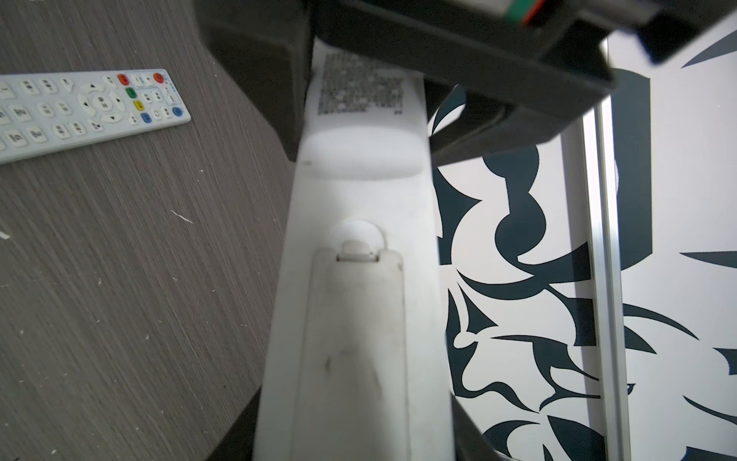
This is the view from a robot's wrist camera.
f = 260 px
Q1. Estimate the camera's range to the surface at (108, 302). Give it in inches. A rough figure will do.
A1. 9 in.

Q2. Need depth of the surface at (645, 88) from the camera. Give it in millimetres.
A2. 334 mm.

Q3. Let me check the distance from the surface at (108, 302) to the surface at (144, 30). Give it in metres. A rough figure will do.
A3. 0.26 m.

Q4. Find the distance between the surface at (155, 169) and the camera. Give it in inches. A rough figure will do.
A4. 10 in.

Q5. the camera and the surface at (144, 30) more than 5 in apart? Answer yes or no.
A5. Yes.

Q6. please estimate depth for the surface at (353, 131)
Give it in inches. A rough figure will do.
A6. 3 in.

